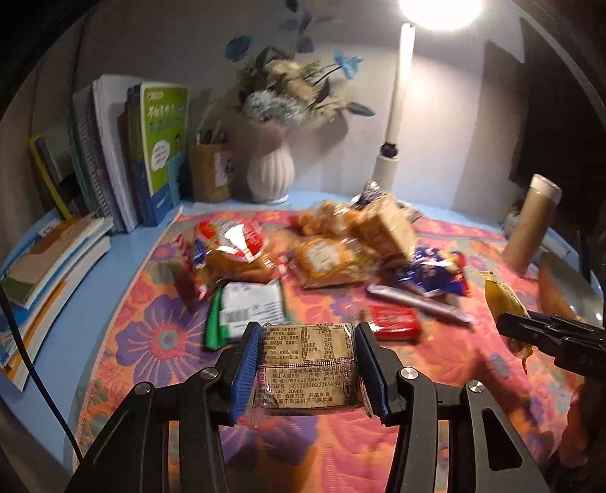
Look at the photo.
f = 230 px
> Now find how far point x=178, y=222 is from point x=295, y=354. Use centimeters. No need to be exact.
Roughly 34 cm.
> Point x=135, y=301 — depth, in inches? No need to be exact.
Roughly 8 in.
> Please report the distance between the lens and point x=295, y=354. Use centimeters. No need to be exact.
Roughly 10 cm.
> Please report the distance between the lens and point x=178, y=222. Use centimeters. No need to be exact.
Roughly 34 cm.
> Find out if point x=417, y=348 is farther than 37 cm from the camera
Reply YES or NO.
NO.
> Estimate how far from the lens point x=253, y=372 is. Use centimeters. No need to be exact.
Roughly 9 cm.
